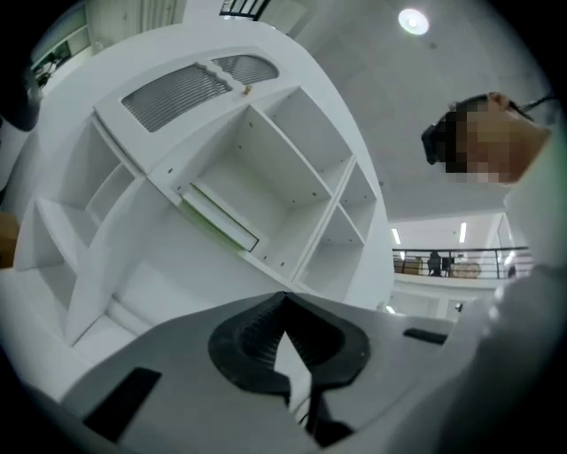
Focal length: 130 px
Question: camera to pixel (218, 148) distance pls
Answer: Somewhere near 15.5 inches.

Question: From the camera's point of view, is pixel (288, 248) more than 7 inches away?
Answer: Yep.

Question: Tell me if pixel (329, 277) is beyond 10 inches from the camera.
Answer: Yep.

